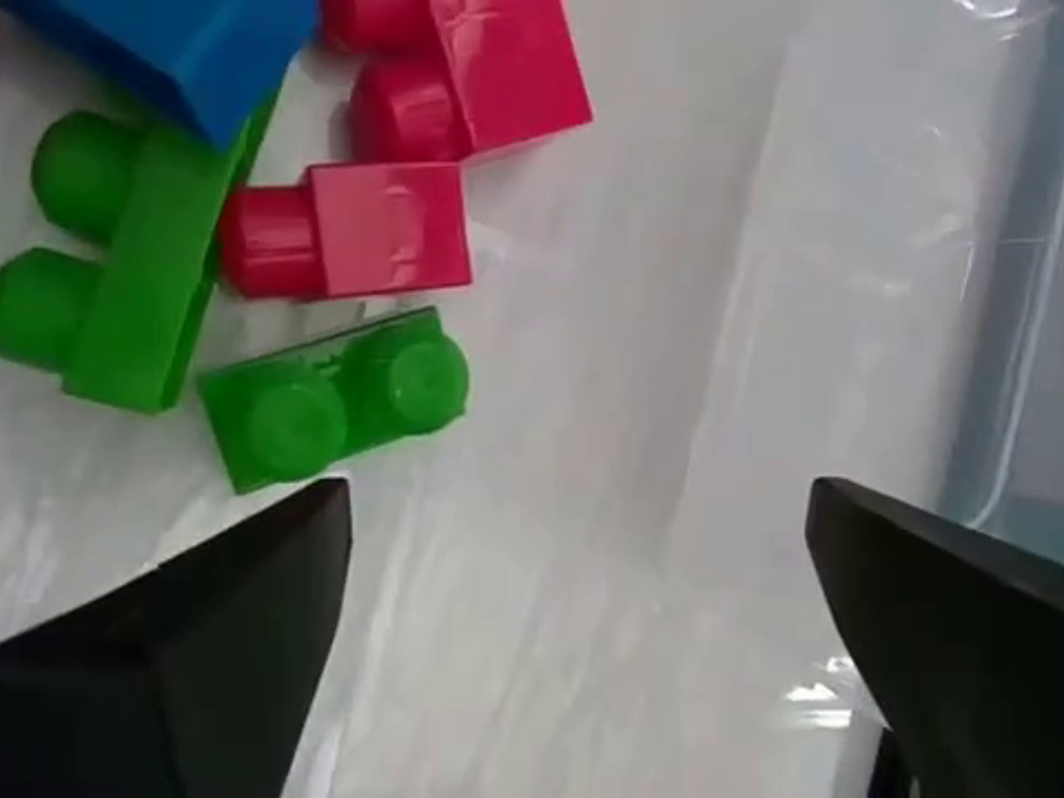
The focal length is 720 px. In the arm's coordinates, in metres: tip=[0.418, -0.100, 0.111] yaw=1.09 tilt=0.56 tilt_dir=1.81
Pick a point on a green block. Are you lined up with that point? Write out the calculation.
Green block: at (318, 402)
Spot straight below the gripper: (387, 468)
Offset right in the picture ≈ -0.025 m
Offset up in the picture ≈ 0.018 m
Picture right, in the arm's axes = (cos(yaw), sin(yaw)) = (cos(1.09), sin(1.09)) = (0.462, 0.887)
Picture up, in the arm's axes = (-sin(yaw), cos(yaw)) = (-0.887, 0.462)
Move = offset right × picture right + offset up × picture up = -0.025 × (0.462, 0.887) + 0.018 × (-0.887, 0.462) = (-0.028, -0.014) m
Target = tip + move = (0.418, -0.100) + (-0.028, -0.014) = (0.390, -0.114) m
Length of the move = √((-0.028)² + (-0.014)²) = 0.031 m
Lined up (within 0.02 m)? 0.031 ≥ 0.02, so no
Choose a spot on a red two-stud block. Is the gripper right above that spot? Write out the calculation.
Red two-stud block: at (357, 233)
Spot straight below the gripper: (387, 468)
Offset right in the picture ≈ -0.017 m
Offset up in the picture ≈ 0.058 m
Picture right, in the arm's axes = (cos(yaw), sin(yaw)) = (cos(1.09), sin(1.09)) = (0.462, 0.887)
Picture up, in the arm's axes = (-sin(yaw), cos(yaw)) = (-0.887, 0.462)
Move = offset right × picture right + offset up × picture up = -0.017 × (0.462, 0.887) + 0.058 × (-0.887, 0.462) = (-0.059, 0.012) m
Target = tip + move = (0.418, -0.100) + (-0.059, 0.012) = (0.359, -0.088) m
Length of the move = √((-0.059)² + 0.012²) = 0.060 m
Lined up (within 0.02 m)? 0.060 ≥ 0.02, so no
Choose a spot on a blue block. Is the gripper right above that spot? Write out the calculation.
Blue block: at (198, 54)
Spot straight below the gripper: (387, 468)
Offset right in the picture ≈ -0.052 m
Offset up in the picture ≈ 0.078 m
Picture right, in the arm's axes = (cos(yaw), sin(yaw)) = (cos(1.09), sin(1.09)) = (0.462, 0.887)
Picture up, in the arm's axes = (-sin(yaw), cos(yaw)) = (-0.887, 0.462)
Move = offset right × picture right + offset up × picture up = -0.052 × (0.462, 0.887) + 0.078 × (-0.887, 0.462) = (-0.093, -0.010) m
Target = tip + move = (0.418, -0.100) + (-0.093, -0.010) = (0.325, -0.110) m
Length of the move = √((-0.093)² + (-0.010)²) = 0.094 m
Lined up (within 0.02 m)? 0.094 ≥ 0.02, so no
